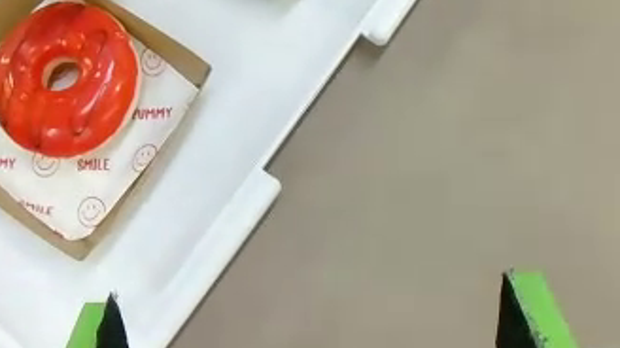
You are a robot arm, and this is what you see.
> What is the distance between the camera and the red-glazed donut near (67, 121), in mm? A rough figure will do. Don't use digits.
Three hundred sixty millimetres.
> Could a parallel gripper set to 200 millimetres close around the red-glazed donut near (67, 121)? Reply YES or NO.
YES.
